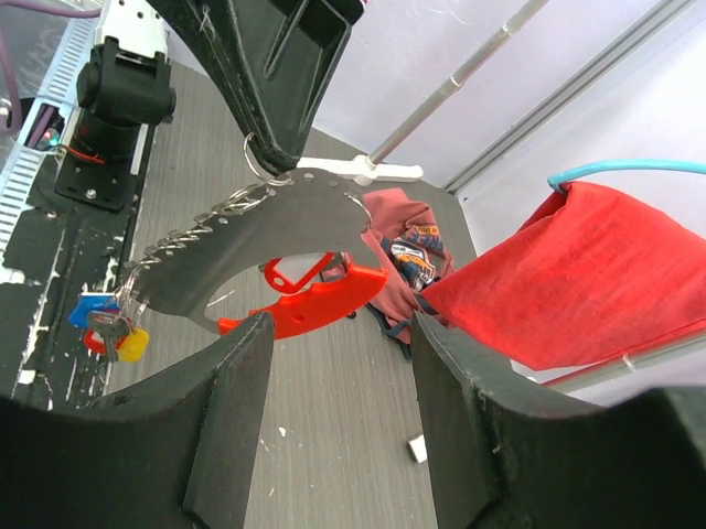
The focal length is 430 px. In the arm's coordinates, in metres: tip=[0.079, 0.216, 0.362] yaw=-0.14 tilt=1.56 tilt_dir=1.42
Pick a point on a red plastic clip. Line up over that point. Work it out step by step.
Red plastic clip: at (300, 313)
Going straight down, the gripper lands at: (106, 497)
Offset right in the image ≈ 0.016 m
Offset up in the image ≈ 0.042 m
Image right, in the arm's axes = (cos(yaw), sin(yaw)) = (cos(-0.14), sin(-0.14)) = (0.990, -0.140)
Image up, in the arm's axes = (-sin(yaw), cos(yaw)) = (0.140, 0.990)
Move = offset right × image right + offset up × image up = 0.016 × (0.990, -0.140) + 0.042 × (0.140, 0.990) = (0.022, 0.039) m
Target = tip + move = (0.079, 0.216) + (0.022, 0.039) = (0.101, 0.255) m
Length of the move = √(0.022² + 0.039²) = 0.045 m
Already lined up (within 0.02 m)? 0.045 ≥ 0.02, so no
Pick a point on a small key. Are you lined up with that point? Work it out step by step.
Small key: at (111, 325)
Going straight down, the gripper lands at: (106, 497)
Offset right in the image ≈ -0.059 m
Offset up in the image ≈ 0.044 m
Image right, in the arm's axes = (cos(yaw), sin(yaw)) = (cos(-0.14), sin(-0.14)) = (0.990, -0.140)
Image up, in the arm's axes = (-sin(yaw), cos(yaw)) = (0.140, 0.990)
Move = offset right × image right + offset up × image up = -0.059 × (0.990, -0.140) + 0.044 × (0.140, 0.990) = (-0.052, 0.052) m
Target = tip + move = (0.079, 0.216) + (-0.052, 0.052) = (0.027, 0.268) m
Length of the move = √((-0.052)² + 0.052²) = 0.074 m
Lined up (within 0.02 m)? 0.074 ≥ 0.02, so no
